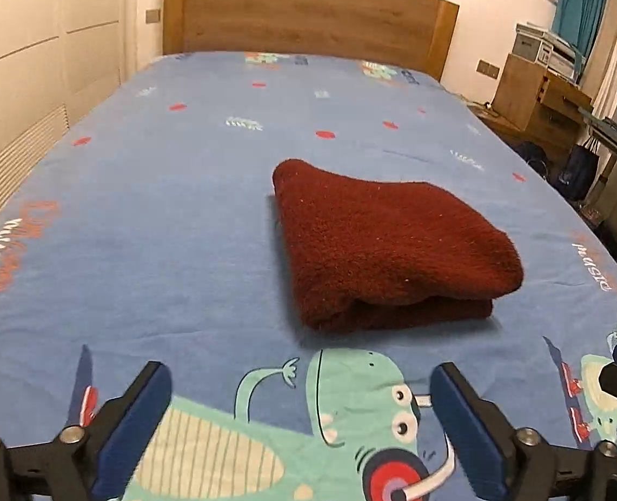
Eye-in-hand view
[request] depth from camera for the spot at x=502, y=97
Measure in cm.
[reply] 173.1 cm
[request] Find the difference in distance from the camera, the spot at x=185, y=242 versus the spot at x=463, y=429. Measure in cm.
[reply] 29.7 cm
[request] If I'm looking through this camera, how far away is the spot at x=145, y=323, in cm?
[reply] 27.5 cm
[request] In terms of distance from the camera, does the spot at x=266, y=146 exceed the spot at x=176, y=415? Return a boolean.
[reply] true
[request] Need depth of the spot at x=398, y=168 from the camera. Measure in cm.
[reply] 63.4 cm
